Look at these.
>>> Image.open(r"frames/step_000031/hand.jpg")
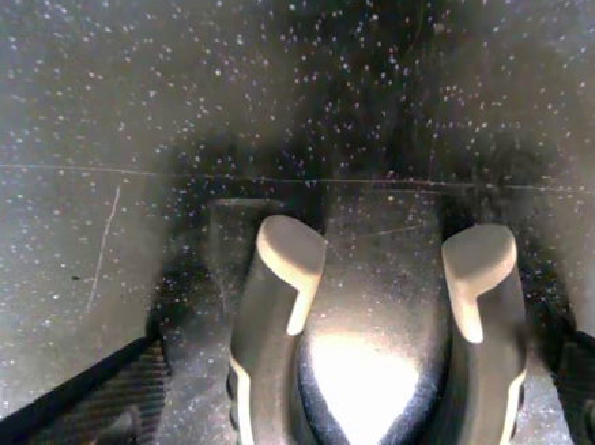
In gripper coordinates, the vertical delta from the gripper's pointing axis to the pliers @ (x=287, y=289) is 0.028 m up.
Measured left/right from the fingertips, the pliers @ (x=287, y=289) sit 0.010 m left.
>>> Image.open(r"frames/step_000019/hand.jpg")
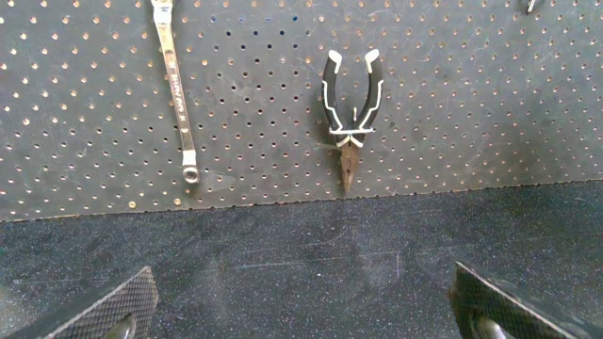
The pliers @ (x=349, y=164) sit 0.267 m from the gripper's fingertips.
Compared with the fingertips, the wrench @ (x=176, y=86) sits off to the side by 0.132 m left.
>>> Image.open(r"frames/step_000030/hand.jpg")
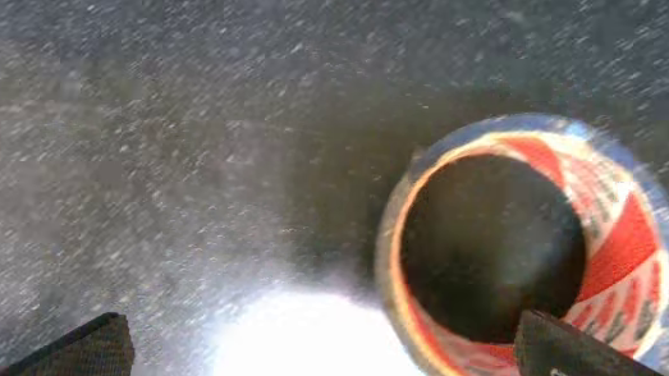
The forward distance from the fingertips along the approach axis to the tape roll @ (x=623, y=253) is 0.038 m.
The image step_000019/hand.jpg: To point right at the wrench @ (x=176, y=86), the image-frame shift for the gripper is up.
